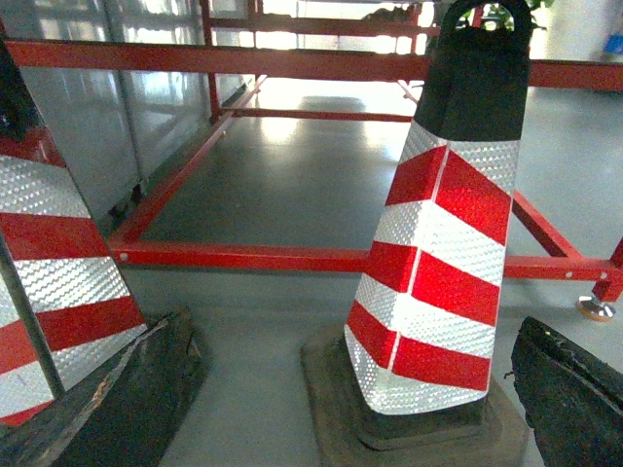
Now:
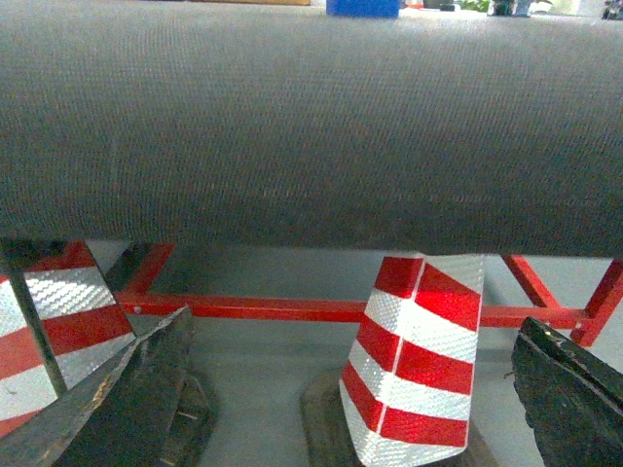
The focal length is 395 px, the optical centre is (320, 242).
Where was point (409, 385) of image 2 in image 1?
[427, 309]
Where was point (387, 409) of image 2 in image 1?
[401, 338]
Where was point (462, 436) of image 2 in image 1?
[484, 378]
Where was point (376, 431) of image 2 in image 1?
[387, 367]
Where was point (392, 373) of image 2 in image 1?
[408, 293]
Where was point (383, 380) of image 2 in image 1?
[396, 305]
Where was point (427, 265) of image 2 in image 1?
[451, 155]
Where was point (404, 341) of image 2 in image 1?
[422, 253]
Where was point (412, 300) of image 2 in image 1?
[432, 200]
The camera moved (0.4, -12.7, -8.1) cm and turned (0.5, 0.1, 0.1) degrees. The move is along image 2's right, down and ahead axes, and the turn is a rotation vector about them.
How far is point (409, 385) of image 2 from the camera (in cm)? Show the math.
Same point in image 1: (427, 309)
Lens distortion: small
With the camera's turn undone = (427, 309) rotated by (-0.5, -0.1, -0.1) degrees = (427, 312)
Disparity in y = 312 - 385 = -73 px
Pixels from centre = 312 - 242 = 70 px
Depth = (focal length × move down - pixels from centre × move ahead) / disparity = (395 × (-12.7) - 70 × (-8.1)) / (-73) = (-5016.5 - (-567)) / (-73) = -4449.5 / (-73) = 61.0 cm
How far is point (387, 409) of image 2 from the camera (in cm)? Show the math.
Same point in image 1: (401, 338)
Lens distortion: small
With the camera's turn undone = (401, 338) rotated by (-0.5, -0.1, -0.1) degrees = (401, 341)
Disparity in y = 341 - 409 = -68 px
Pixels from centre = 341 - 242 = 99 px
Depth = (focal length × move down - pixels from centre × move ahead) / disparity = (395 × (-12.7) - 99 × (-8.1)) / (-68) = (-5016.5 - (-801.9)) / (-68) = -4214.6 / (-68) = 62.0 cm
